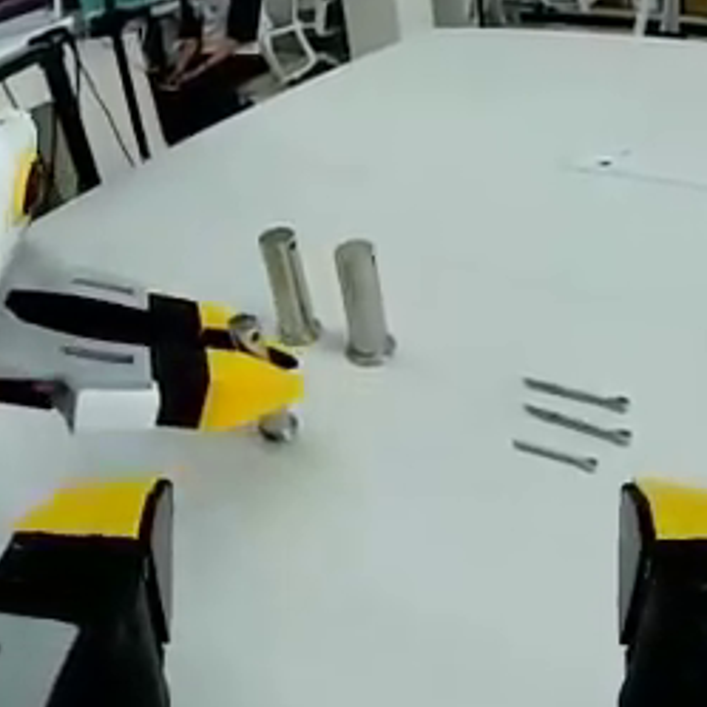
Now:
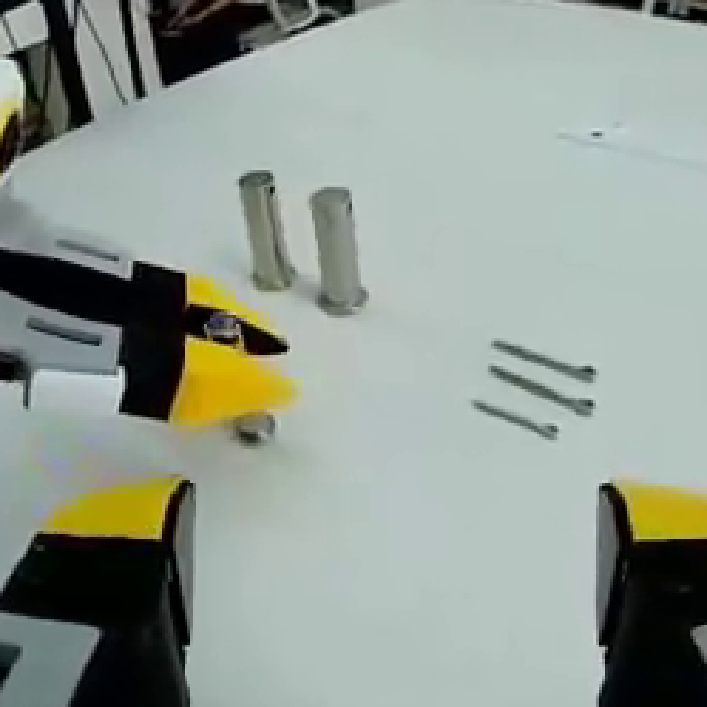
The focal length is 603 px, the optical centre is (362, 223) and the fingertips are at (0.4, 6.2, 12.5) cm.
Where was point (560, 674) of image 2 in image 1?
[579, 684]
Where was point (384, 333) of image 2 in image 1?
[415, 378]
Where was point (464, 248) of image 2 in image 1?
[485, 288]
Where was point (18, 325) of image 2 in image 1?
[55, 353]
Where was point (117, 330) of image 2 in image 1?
[146, 350]
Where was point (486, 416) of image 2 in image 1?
[524, 454]
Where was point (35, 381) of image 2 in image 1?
[80, 402]
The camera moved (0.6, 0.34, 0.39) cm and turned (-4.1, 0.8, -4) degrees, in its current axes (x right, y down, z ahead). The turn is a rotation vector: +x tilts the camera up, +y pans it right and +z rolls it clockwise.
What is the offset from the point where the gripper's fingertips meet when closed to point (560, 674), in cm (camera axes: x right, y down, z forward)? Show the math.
In image 1: (579, 684)
Lens distortion: too large to triangulate
Estimated depth ≈ 14.3 cm
Right of the camera ≈ 6.3 cm
Down from the camera ≈ 14.3 cm
From the fingertips = (right, down, depth) − fingertips = (6.3, 14.3, 14.3) − (0.4, 6.2, 12.5) = (5.9, 8.1, 1.8) cm
Between the fingers? no
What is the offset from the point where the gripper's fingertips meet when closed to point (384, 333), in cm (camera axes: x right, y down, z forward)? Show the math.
In image 1: (415, 378)
Lens distortion: small
Corrected for the turn = (415, 378) rotated by (4.1, -0.8, 4) degrees = (396, 336)
Shift in x = 396 − 384 = 12 px
Pixels from centre = 396 − 362 = 34 px
Depth = (focal length × move right − pixels from centre × move ahead) ÷ shift = (603 × 0.6 − 34 × 0.39) ÷ 12 = (361.8 − 13.26) ÷ 12 = 348.54 ÷ 12 = 29.0 cm
Right of the camera = (x − centre x) × depth ÷ focal length = (384 − 362) × 29.0 ÷ 603 = 1.1 cm
Down from the camera = (y − centre y) × depth ÷ focal length = (333 − 223) × 29.0 ÷ 603 = 5.3 cm
From the fingertips = (right, down, depth) − fingertips = (1.1, 5.3, 29.0) − (0.4, 6.2, 12.5) = (0.7, -0.9, 16.5) cm
Between the fingers? no
